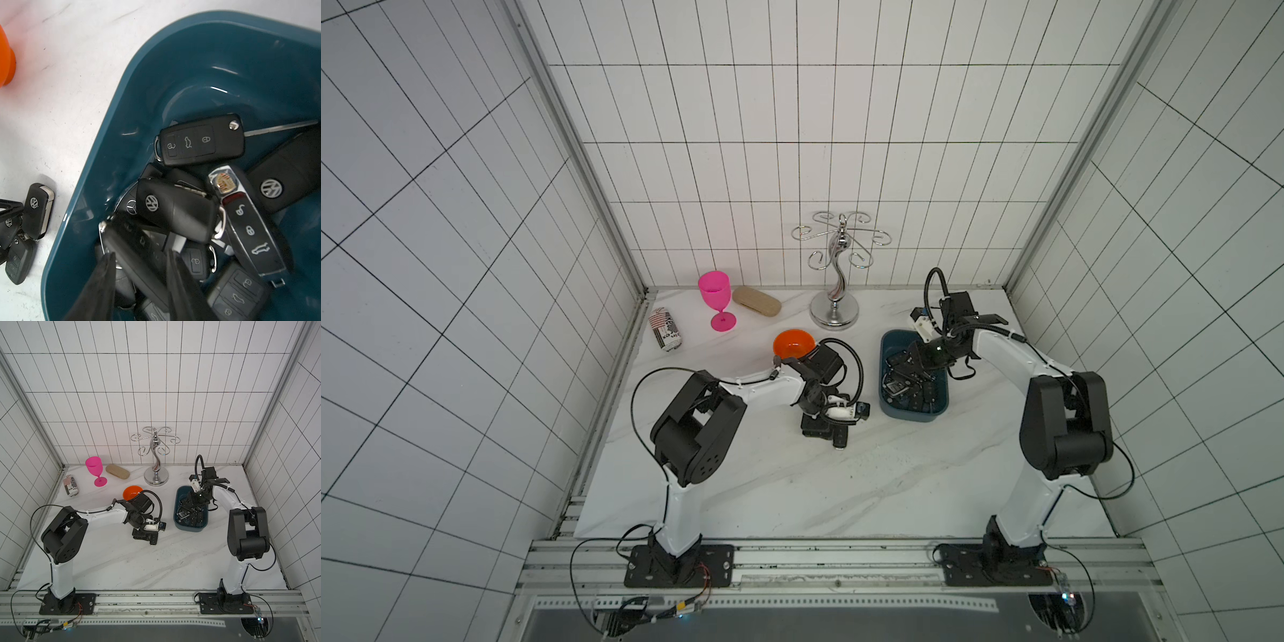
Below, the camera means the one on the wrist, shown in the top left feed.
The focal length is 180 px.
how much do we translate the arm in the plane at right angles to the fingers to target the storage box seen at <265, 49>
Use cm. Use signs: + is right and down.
(+6.5, -9.4)

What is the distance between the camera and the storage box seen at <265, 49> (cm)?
9.4

